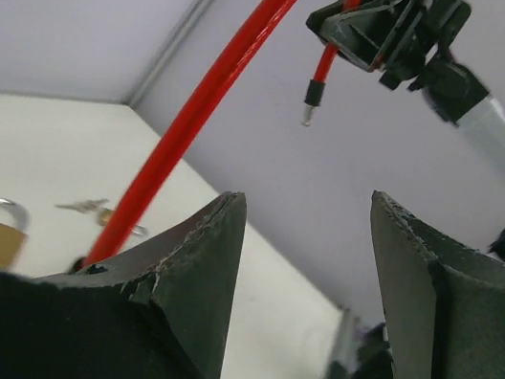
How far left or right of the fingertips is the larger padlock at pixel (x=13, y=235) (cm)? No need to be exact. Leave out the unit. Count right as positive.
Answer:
-33
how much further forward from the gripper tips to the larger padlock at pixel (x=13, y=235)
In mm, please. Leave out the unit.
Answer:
106
